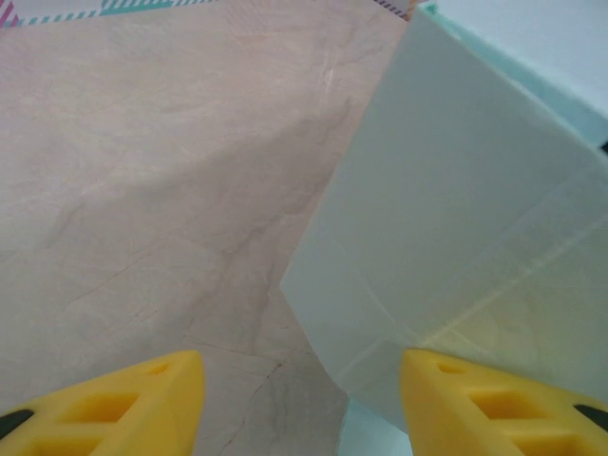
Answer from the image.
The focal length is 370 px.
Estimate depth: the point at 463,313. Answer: Roughly 80 mm
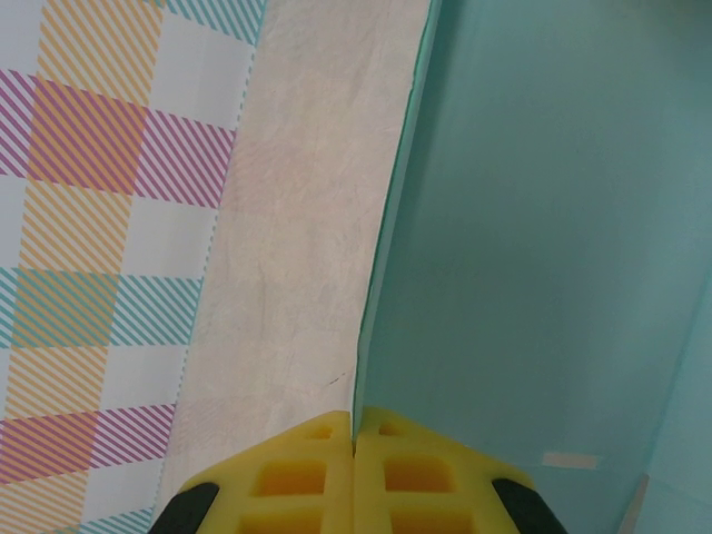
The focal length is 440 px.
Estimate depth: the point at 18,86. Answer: Roughly 359 mm
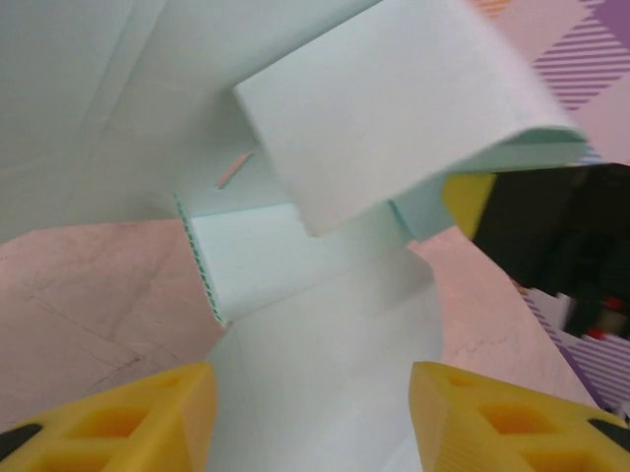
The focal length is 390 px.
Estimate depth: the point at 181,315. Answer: Roughly 223 mm
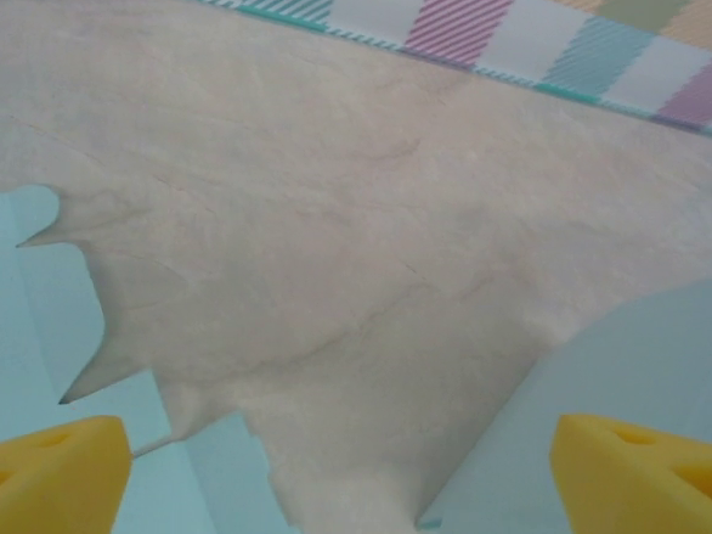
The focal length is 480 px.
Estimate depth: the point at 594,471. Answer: Roughly 82 mm
